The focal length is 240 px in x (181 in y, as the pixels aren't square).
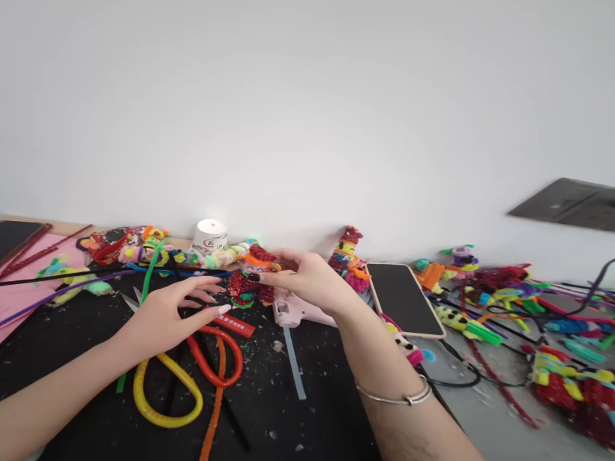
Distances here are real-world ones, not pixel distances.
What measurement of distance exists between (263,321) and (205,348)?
88 mm

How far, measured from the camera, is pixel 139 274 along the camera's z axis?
0.306 metres

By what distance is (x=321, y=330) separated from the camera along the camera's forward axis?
354 mm

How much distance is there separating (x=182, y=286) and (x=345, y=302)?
0.570 feet

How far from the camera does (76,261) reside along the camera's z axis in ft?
0.944

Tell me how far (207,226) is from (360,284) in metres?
0.293

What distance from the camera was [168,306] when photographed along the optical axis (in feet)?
0.727

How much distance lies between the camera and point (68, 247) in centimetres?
30.2

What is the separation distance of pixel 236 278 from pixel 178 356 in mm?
134

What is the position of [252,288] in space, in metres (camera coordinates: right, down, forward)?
(-0.072, 0.101, 0.300)

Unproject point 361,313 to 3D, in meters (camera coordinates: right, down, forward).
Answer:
(0.048, 0.107, 0.250)

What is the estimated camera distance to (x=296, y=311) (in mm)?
333

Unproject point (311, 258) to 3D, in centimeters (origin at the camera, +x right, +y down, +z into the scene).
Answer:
(0.2, 4.3, 28.1)

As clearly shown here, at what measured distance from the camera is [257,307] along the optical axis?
34.2cm

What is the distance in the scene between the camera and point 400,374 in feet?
0.775

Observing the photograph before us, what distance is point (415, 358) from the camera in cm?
33.6

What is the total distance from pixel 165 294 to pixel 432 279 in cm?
45.7
